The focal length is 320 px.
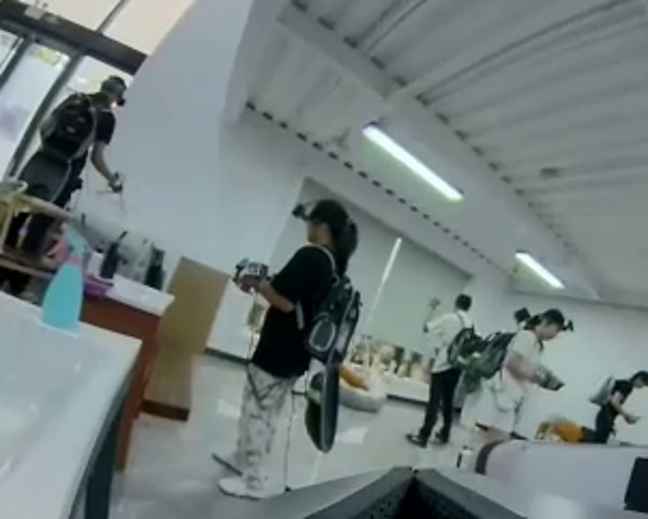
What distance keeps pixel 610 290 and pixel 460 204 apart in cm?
274.3

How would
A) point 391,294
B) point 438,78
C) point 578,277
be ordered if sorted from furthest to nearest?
1. point 391,294
2. point 578,277
3. point 438,78

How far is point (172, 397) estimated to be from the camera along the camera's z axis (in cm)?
203.7

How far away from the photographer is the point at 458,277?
5183 mm

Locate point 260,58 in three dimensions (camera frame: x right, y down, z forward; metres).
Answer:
(-0.594, -1.711, 2.704)

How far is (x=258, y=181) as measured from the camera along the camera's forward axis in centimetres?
408.9

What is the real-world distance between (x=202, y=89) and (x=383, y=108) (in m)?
2.327

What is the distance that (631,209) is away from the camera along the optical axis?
7.135 ft

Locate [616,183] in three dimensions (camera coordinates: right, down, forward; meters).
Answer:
(2.386, -0.755, 2.051)

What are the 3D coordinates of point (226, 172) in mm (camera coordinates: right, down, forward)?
(-1167, -1032, 3957)

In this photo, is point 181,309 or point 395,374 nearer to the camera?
point 181,309

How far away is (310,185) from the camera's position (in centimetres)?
429.7

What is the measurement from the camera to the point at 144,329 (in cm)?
130.7

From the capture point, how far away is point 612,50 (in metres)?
1.229

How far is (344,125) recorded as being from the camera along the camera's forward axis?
349.0 centimetres

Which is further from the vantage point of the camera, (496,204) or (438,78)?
(496,204)

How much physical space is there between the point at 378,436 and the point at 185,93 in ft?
14.285

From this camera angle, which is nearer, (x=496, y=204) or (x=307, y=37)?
(x=307, y=37)

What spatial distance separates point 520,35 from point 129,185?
3.819 metres

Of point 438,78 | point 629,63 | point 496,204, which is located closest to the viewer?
point 629,63

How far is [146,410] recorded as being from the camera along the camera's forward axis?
1.870 meters

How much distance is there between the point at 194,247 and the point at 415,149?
8.682 ft

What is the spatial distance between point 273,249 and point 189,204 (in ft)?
3.621
